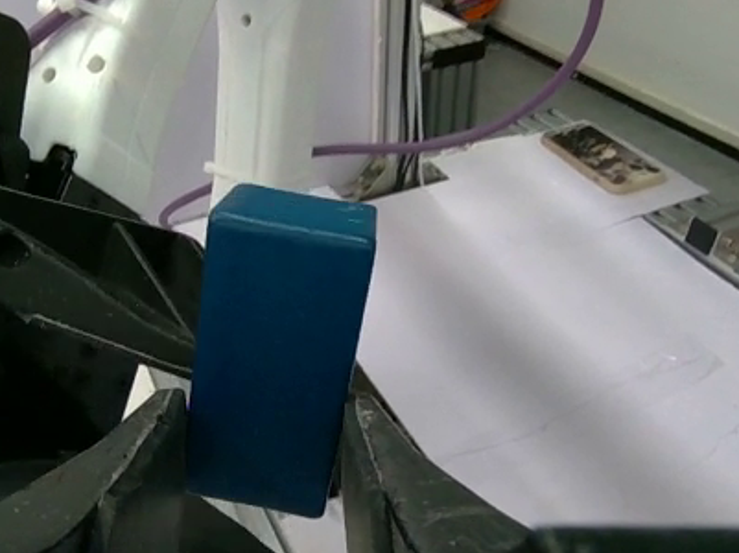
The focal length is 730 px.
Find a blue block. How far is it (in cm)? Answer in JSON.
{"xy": [290, 257], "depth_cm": 12.8}
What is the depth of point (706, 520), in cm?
49.3
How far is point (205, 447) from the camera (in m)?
0.142
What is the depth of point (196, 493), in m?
0.146
